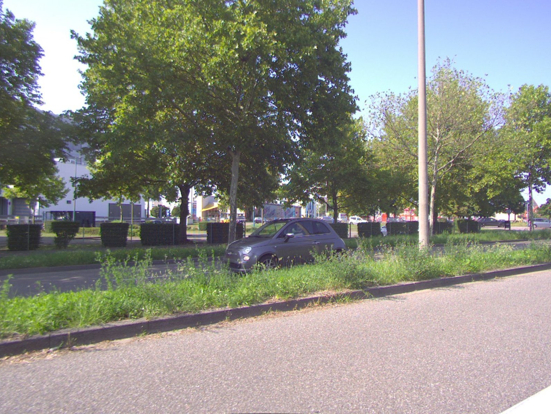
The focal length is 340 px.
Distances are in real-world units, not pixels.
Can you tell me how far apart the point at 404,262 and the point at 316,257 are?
198 cm

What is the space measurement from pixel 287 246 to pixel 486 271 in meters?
4.77

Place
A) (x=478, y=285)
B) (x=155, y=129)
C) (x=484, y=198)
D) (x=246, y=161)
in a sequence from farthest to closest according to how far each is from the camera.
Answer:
(x=484, y=198) > (x=246, y=161) > (x=155, y=129) > (x=478, y=285)

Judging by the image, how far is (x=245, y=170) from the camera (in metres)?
26.6

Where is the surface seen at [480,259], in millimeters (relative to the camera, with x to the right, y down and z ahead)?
(5163, 1260, 8640)

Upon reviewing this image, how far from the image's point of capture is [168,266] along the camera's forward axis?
10.6 m

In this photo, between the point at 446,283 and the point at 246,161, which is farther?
the point at 246,161

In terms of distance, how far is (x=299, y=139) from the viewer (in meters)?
17.6

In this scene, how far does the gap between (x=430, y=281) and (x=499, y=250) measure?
290cm

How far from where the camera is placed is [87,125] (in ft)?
61.9

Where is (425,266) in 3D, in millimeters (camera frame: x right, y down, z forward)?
(3226, 1219, 7365)

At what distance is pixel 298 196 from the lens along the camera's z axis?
3145 cm

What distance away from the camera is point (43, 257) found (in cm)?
1030

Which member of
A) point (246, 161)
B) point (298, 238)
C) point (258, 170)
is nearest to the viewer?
point (298, 238)

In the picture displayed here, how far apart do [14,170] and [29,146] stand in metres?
2.25

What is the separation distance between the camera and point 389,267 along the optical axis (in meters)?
7.24

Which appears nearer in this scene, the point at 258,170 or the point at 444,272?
the point at 444,272

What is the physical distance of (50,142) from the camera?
18.8m

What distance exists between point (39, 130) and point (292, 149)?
1492cm

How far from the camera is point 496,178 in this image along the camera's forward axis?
3004 centimetres

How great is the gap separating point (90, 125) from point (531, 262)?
68.1ft

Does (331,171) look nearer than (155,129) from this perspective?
No

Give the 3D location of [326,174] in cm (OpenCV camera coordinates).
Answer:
(434, -264, 2882)
